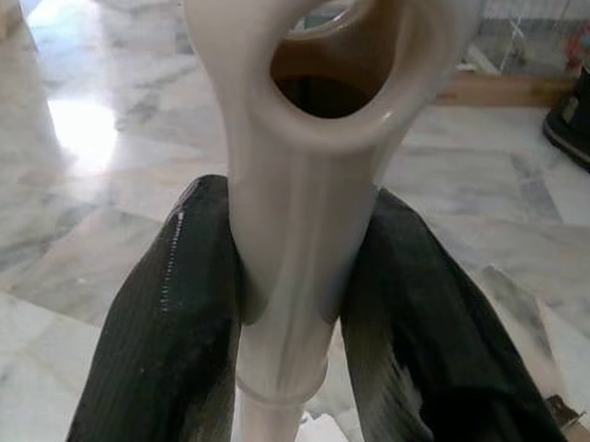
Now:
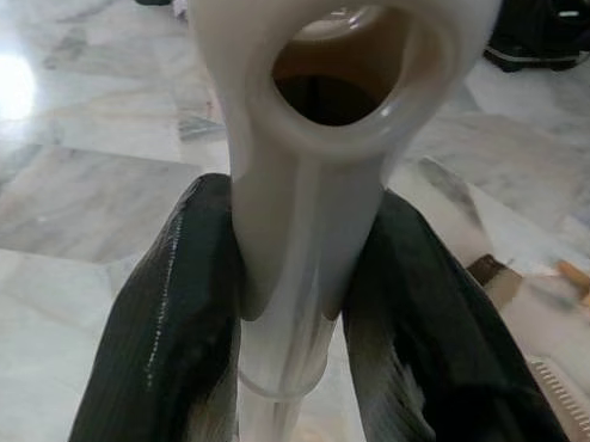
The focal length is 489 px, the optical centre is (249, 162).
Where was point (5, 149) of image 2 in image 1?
[63, 206]
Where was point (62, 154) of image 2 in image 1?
[113, 216]
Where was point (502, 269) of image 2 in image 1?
[573, 418]
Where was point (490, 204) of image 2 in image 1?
[564, 332]
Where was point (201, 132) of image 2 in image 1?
hidden
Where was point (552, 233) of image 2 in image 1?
out of view
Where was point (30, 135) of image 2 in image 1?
[88, 194]
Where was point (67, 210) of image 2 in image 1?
[106, 275]
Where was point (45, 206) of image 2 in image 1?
[87, 267]
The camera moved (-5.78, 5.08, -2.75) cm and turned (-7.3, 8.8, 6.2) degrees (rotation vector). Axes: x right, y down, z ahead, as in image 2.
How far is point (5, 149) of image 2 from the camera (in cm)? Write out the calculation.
Same point in image 1: (63, 206)
Lens distortion: small
Without the rotation = (63, 206) rotated by (7.3, -8.8, -6.2) degrees = (-24, 170)
Disparity in x = -24 − 5 = -29 px
Pixels from centre = -24 − 249 = -273 px
Depth = (focal length × move right − pixels from centre × move ahead) ÷ disparity = (489 × (-5.78) − (-273) × (-2.75)) ÷ (-29) = (-2826.42 − 750.75) ÷ (-29) = -3577.17 ÷ (-29) = 123.4 cm
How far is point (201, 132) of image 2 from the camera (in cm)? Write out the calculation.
Same point in image 1: hidden, so can't triangulate
Depth ≈ 129.0 cm
